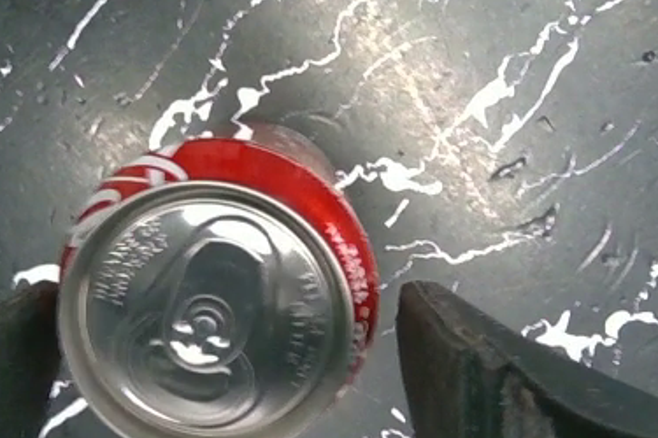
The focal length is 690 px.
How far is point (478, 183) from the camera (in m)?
0.232
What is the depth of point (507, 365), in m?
0.095
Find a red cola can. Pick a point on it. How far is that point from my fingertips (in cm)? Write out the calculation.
Where the fingertips would meet: at (232, 292), depth: about 14.9 cm
Red cola can: at (220, 288), depth: about 12.2 cm
Ahead = object depth - fingertip depth = 12.2 - 14.9 = -2.7 cm
Right of the fingertips: about -0.1 cm
Down from the fingertips: about -0.4 cm
Distance = sqrt(ahead^2 + right^2 + down^2) = sqrt((-2.7)^2 + (-0.1)^2 + (-0.4)^2) = 2.7 cm
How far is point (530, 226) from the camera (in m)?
0.234
